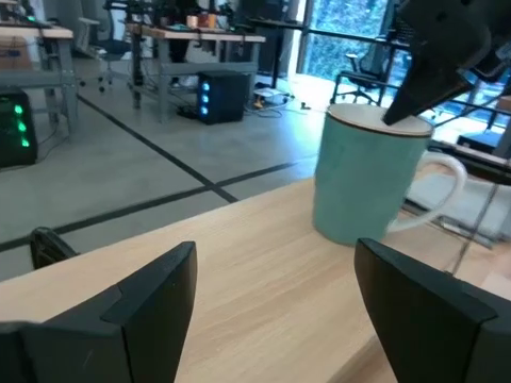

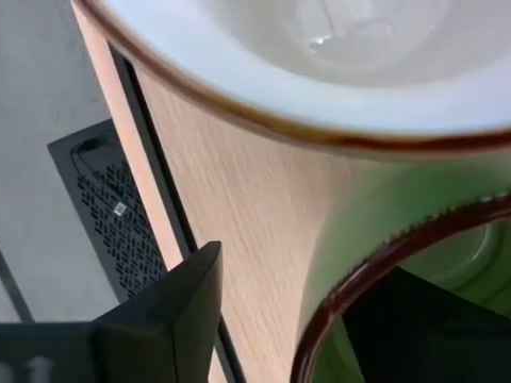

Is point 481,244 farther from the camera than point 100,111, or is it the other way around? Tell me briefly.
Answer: Point 100,111 is further.
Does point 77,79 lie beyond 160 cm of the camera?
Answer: No.
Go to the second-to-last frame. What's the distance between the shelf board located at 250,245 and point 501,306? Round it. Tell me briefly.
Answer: I get 27 cm.
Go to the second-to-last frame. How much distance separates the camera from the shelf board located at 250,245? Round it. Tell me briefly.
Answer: Close to 33 cm.
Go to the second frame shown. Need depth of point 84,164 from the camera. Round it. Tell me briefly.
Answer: 55 cm from the camera.
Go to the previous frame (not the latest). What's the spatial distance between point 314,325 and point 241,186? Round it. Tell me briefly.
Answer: Roughly 211 cm.
